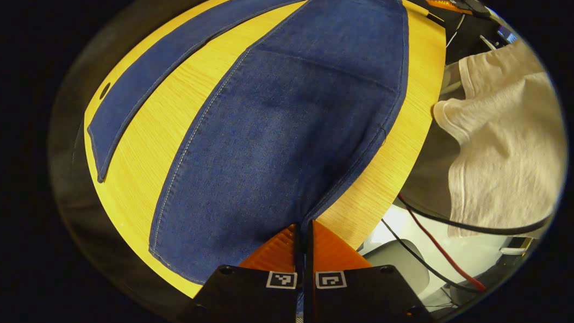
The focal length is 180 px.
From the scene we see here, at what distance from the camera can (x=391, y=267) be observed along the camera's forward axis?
0.206ft

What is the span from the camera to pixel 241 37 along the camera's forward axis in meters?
0.185

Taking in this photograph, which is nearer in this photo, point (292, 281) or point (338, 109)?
point (292, 281)

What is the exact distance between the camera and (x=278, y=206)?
14.8 centimetres

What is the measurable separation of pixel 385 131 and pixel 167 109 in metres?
0.251

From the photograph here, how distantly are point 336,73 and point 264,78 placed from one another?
0.080 m

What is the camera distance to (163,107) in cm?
17.3

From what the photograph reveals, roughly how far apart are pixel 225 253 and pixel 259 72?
22.0 centimetres

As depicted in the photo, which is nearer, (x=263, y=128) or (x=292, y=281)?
(x=292, y=281)

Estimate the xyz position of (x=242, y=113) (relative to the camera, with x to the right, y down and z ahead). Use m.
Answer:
(-0.046, -0.054, 0.165)

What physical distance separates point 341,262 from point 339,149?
0.352ft

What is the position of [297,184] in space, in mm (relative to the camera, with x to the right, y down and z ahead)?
(9, 23, 150)

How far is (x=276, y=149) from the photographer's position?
0.508 feet

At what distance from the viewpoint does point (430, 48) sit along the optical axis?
0.555 ft

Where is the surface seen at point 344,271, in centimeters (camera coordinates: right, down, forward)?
(2.7, 6.4, 6.8)

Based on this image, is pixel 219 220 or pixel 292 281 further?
pixel 219 220

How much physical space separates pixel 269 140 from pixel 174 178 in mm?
112

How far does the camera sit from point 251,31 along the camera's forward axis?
18.7 centimetres

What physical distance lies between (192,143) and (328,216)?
0.514ft

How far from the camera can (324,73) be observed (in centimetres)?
16.7

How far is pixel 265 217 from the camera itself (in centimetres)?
14.7
